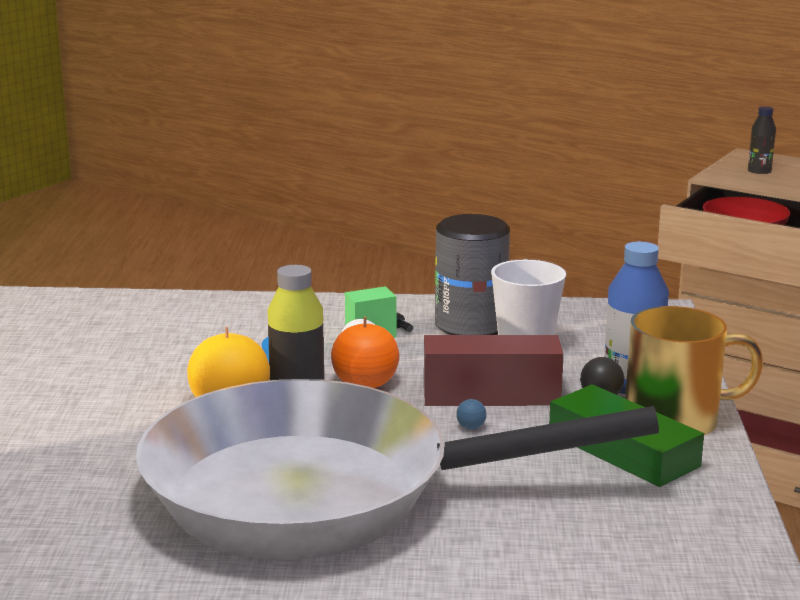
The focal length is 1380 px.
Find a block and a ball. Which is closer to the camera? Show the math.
Block: at (372, 307), depth: about 136.9 cm
Ball: at (603, 374), depth: about 123.7 cm
Comparison: 123.7 < 136.9
Answer: ball
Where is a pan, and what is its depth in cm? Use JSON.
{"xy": [322, 462], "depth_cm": 114.0}
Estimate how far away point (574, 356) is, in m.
1.351
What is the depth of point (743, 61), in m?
3.480
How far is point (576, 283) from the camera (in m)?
3.945
